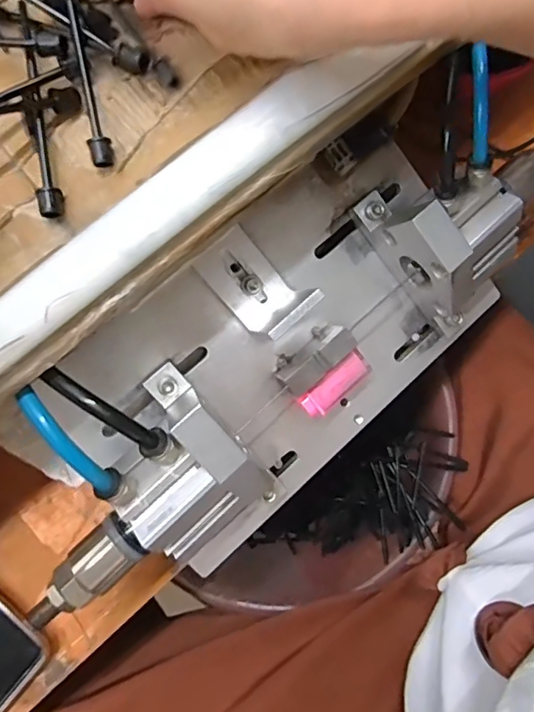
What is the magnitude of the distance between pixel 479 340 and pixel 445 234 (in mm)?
272

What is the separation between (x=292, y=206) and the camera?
1.083 feet

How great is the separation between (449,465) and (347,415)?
0.23 m

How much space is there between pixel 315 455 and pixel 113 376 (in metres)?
0.14

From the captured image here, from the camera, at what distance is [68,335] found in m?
0.24

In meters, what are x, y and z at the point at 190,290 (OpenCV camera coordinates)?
(-0.046, -0.040, 0.321)

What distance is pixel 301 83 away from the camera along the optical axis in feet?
0.76

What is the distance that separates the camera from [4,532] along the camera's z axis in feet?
1.21

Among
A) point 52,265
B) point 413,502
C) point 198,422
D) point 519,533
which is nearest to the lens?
point 52,265

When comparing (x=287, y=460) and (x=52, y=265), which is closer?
(x=52, y=265)

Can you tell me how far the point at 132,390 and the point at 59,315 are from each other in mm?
103

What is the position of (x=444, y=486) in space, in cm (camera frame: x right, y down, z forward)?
(18.1, 13.1, 53.4)

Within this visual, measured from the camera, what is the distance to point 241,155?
9.24 inches

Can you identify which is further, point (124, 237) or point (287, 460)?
point (287, 460)

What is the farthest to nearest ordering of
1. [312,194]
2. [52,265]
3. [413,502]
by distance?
[413,502] > [312,194] > [52,265]

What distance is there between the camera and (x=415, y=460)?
54.0 cm

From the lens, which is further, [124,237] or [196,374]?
[196,374]

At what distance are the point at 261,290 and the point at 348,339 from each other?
6.2 cm

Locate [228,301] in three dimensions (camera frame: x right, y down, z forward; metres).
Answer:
(-0.023, -0.034, 0.323)

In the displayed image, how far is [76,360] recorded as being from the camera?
31.7cm

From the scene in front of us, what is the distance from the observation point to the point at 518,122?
392mm

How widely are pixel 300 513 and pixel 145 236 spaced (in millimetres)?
431

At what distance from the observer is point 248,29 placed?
0.20 meters
